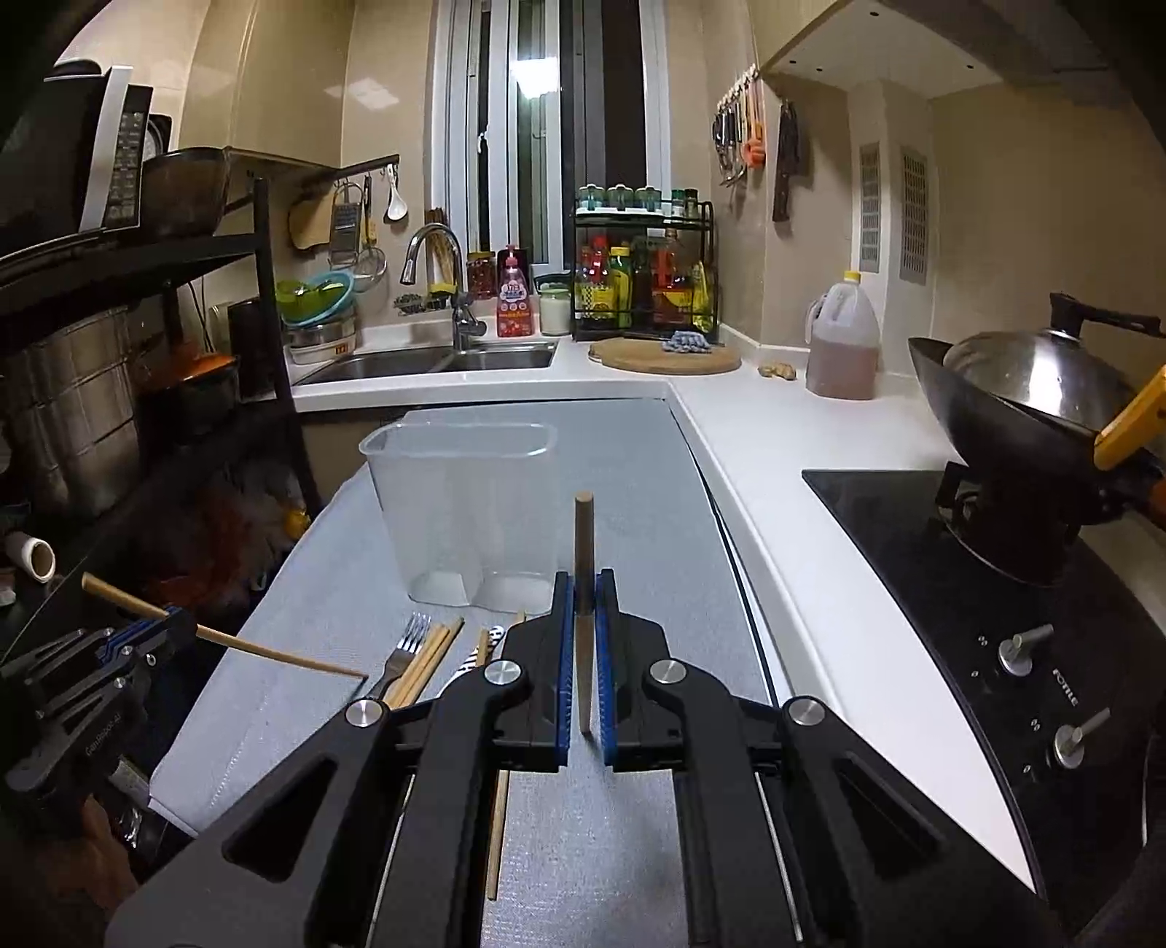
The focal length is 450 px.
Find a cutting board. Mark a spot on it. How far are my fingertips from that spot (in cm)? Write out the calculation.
Where the fingertips would meet: pixel (586, 600), depth ≈ 12.9 cm
Cutting board: pixel (664, 357), depth ≈ 91.1 cm
Ahead = object depth − fingertip depth = 91.1 − 12.9 = 78.2 cm
Right of the fingertips ≈ 17.2 cm
Down from the fingertips ≈ -28.8 cm
Distance = √(ahead² + right² + down²) = √(78.2² + 17.2² + (-28.8)²) = 85.1 cm
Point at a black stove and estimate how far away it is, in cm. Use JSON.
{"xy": [947, 568], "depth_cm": 29.9}
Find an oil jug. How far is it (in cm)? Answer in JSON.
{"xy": [840, 351], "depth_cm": 70.9}
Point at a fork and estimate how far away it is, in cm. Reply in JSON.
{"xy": [407, 641], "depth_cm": 33.7}
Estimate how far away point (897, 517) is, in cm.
37.8
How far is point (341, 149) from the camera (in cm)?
102.6
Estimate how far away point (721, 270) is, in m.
1.092
